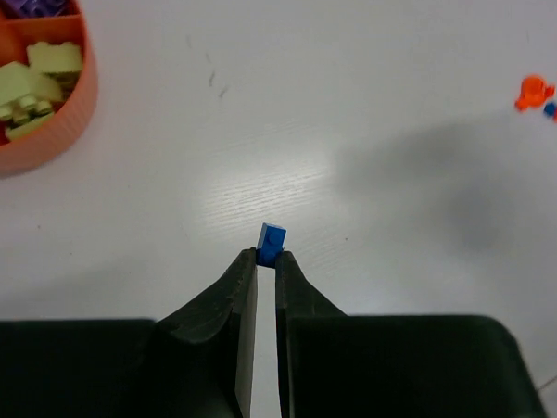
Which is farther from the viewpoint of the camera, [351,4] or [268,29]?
[351,4]

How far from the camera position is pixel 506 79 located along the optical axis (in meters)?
0.495

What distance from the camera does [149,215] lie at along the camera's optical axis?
1.086ft

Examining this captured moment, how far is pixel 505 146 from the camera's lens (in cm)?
48.7

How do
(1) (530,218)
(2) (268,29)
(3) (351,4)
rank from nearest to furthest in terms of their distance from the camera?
1. (2) (268,29)
2. (3) (351,4)
3. (1) (530,218)

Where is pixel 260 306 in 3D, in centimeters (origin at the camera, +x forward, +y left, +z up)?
(36.1, 1.8, -9.7)

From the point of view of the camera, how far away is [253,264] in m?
0.124

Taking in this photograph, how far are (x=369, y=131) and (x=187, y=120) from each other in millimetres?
202

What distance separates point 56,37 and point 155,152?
116 millimetres

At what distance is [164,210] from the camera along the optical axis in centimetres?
33.5

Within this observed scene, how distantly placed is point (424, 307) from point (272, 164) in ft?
0.810

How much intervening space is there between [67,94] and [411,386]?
305 millimetres

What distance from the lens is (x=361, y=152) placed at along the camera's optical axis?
410 mm

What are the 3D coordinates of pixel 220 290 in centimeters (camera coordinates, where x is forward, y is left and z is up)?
(9.8, 1.6, -2.2)

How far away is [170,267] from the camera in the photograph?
0.334 metres

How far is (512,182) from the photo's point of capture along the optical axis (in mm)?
488

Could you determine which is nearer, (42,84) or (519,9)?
(42,84)

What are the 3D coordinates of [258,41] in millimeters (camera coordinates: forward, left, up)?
(377, 21, 174)

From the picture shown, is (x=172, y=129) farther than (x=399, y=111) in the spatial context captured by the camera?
No

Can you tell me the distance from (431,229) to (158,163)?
320 mm

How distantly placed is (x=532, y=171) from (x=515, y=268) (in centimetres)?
13.9

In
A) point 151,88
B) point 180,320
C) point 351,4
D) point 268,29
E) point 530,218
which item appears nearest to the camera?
point 180,320

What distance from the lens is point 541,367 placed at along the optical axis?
486mm
